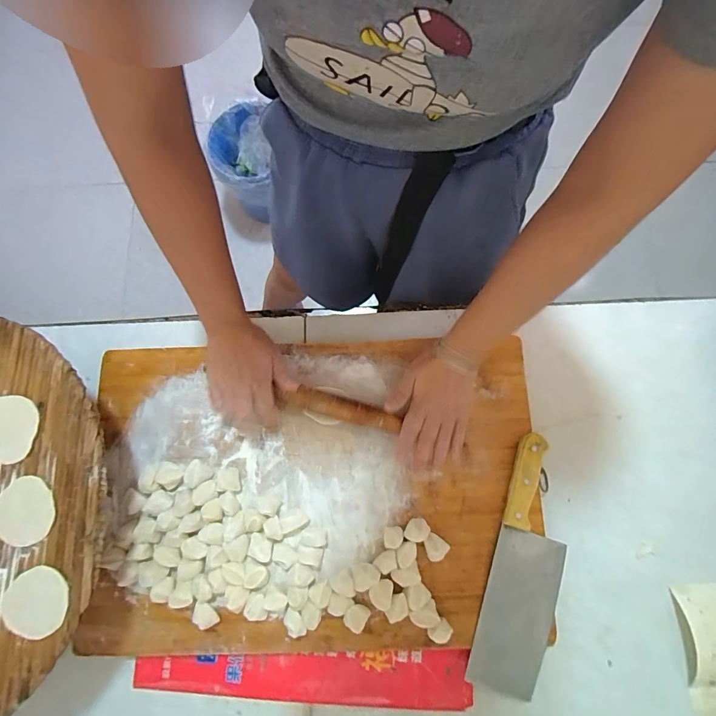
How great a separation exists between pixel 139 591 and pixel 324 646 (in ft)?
0.76

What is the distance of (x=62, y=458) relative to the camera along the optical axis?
15.86 inches

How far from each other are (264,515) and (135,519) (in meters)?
0.17

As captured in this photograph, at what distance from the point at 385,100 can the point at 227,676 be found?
62.6 cm

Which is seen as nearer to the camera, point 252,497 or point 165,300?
point 252,497

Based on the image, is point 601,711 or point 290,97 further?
point 601,711

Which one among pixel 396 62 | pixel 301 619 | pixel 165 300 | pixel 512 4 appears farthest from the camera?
pixel 165 300

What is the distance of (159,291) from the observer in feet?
4.65

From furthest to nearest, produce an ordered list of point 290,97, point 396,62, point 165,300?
point 165,300
point 290,97
point 396,62

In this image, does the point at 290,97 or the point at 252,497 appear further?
the point at 252,497

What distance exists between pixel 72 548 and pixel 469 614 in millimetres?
432

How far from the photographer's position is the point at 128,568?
45.7 centimetres

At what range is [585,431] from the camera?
1.711 ft

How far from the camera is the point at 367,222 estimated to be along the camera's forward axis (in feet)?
1.49

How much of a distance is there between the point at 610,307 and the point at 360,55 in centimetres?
48.9

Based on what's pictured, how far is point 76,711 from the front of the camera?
1.535 feet

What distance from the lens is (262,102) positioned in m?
1.13

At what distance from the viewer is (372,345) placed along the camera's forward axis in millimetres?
519

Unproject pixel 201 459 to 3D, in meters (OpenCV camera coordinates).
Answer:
(-0.201, 0.130, 0.494)

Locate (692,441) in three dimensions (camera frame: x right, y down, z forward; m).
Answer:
(0.444, 0.111, 0.511)

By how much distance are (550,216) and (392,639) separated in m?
0.48

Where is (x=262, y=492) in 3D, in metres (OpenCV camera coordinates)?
(-0.121, 0.170, 0.485)

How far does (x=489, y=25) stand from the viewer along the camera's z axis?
194mm
